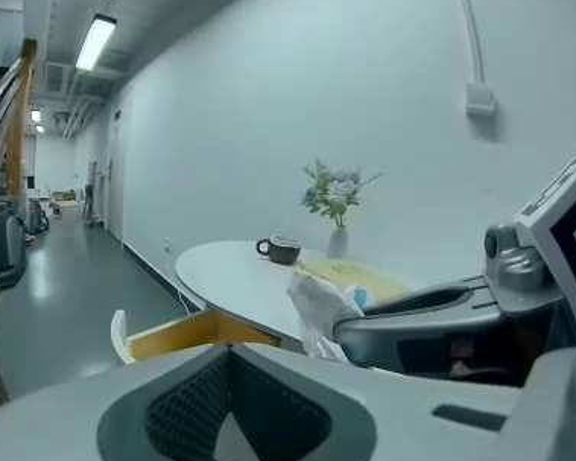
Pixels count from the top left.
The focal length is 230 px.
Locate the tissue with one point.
<315, 302>
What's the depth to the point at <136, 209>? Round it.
approximately 7 feet
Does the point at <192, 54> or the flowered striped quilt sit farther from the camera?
not in view
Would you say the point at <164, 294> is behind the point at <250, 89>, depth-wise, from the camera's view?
yes
